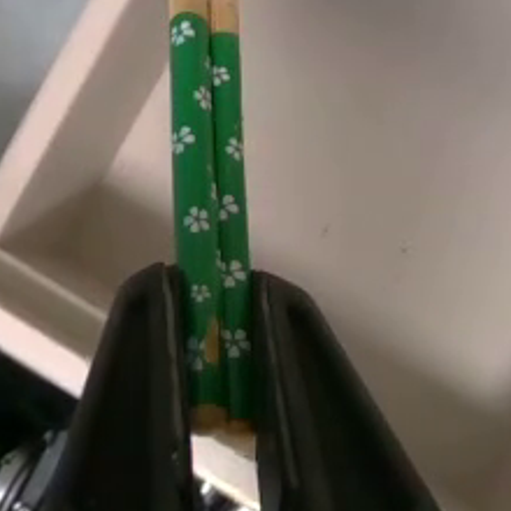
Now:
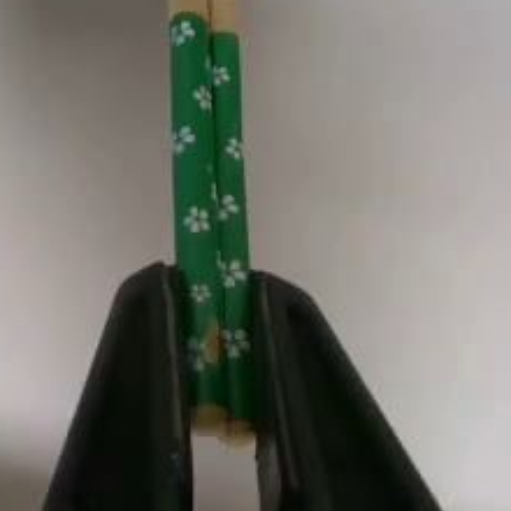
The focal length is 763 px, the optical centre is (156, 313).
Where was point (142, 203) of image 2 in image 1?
[333, 95]
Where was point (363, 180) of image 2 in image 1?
[462, 117]
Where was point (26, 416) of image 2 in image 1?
hidden
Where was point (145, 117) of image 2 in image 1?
[351, 47]
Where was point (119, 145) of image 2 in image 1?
[331, 58]
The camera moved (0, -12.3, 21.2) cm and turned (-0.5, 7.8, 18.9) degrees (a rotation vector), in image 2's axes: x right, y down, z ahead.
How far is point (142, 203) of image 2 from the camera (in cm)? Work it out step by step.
In image 1: (333, 95)
Lens distortion: small
With the camera's turn undone = (333, 95) rotated by (0.5, -7.8, -18.9) degrees = (149, 63)
Parallax in y = 63 - 203 = -140 px
Pixels from centre = 63 - 313 = -250 px
Depth = (focal length × move down - pixels from centre × move ahead) / parallax = (763 × (-12.3) - (-250) × 21.2) / (-140) = (-9384.9 - (-5300)) / (-140) = -4084.9 / (-140) = 29.2 cm
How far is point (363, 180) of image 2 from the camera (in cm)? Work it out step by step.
In image 1: (462, 117)
Lens distortion: small
With the camera's turn undone = (462, 117) rotated by (0.5, -7.8, -18.9) degrees = (273, 48)
Parallax in y = 48 - 180 = -132 px
Pixels from centre = 48 - 313 = -265 px
Depth = (focal length × move down - pixels from centre × move ahead) / parallax = (763 × (-12.3) - (-265) × 21.2) / (-132) = (-9384.9 - (-5618)) / (-132) = -3766.9 / (-132) = 28.5 cm
